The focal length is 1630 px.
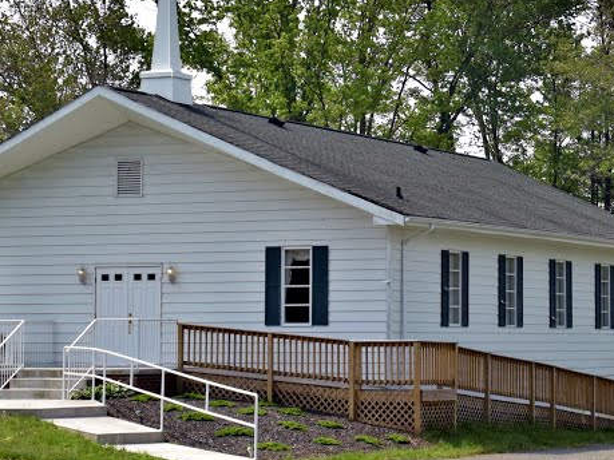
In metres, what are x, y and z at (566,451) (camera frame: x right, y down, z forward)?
(3.83, 3.27, 24.24)

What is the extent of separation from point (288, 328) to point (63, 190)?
534 cm

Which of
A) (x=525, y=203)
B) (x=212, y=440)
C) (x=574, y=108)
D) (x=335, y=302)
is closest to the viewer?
(x=212, y=440)

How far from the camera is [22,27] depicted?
175ft

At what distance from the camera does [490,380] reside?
2641 centimetres

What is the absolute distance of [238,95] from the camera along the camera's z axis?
48641 millimetres

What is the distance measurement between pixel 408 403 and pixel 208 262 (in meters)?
5.39

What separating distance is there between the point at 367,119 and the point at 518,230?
21.6m

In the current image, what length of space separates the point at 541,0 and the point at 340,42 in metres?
8.27

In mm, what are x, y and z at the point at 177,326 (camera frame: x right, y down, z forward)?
(-2172, 1623, 27166)

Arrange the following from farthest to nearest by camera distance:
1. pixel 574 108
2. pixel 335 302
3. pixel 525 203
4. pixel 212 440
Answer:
1. pixel 574 108
2. pixel 525 203
3. pixel 335 302
4. pixel 212 440

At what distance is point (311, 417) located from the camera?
24.1 m

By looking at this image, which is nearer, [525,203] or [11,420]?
[11,420]

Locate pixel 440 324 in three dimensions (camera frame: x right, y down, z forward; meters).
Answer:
(2.28, 1.61, 27.96)

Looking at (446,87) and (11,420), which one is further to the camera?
(446,87)

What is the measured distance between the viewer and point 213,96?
5014 centimetres

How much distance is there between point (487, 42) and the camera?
51262 millimetres

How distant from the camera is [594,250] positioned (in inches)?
1335

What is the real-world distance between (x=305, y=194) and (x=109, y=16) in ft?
92.0

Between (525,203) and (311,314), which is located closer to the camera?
(311,314)

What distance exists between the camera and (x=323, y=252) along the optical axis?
88.6 feet

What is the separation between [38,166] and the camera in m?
30.0

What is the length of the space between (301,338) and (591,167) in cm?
2383
